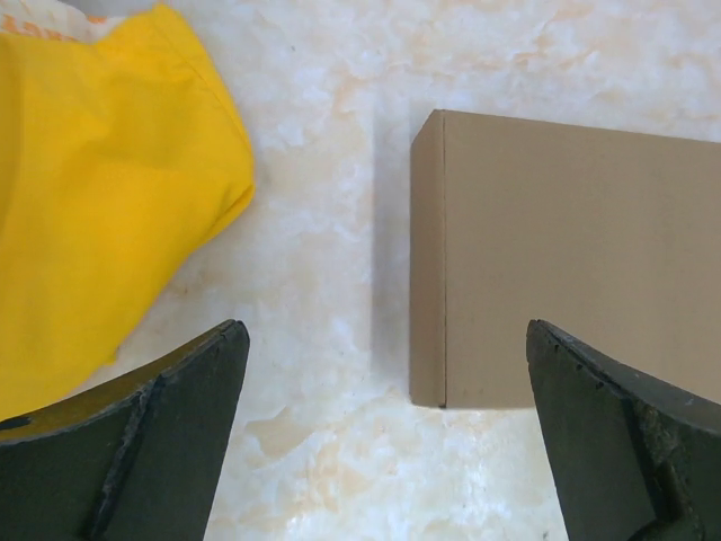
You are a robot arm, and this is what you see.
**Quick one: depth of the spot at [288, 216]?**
338 mm

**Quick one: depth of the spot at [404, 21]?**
373 mm

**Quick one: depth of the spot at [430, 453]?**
329 mm

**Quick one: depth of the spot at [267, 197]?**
337 mm

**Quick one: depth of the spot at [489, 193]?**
295 mm

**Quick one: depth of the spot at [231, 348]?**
138 mm

